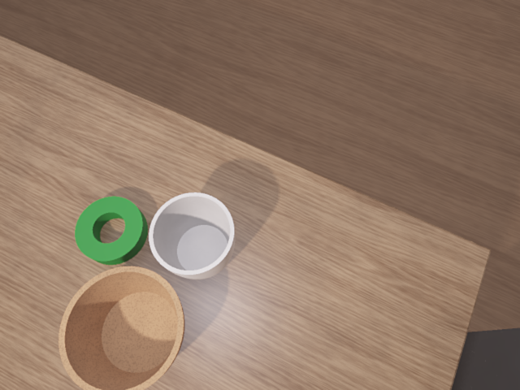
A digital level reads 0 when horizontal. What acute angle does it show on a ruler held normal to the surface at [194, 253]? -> About 90 degrees.
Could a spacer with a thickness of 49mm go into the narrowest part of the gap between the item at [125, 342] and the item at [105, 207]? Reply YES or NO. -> NO.
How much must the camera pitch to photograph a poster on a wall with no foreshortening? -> About 68 degrees.
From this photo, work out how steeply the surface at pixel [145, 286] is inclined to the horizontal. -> About 76 degrees.
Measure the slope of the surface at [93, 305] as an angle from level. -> About 78 degrees.
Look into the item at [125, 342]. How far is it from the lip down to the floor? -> About 49mm.
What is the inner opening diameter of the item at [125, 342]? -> About 91mm.
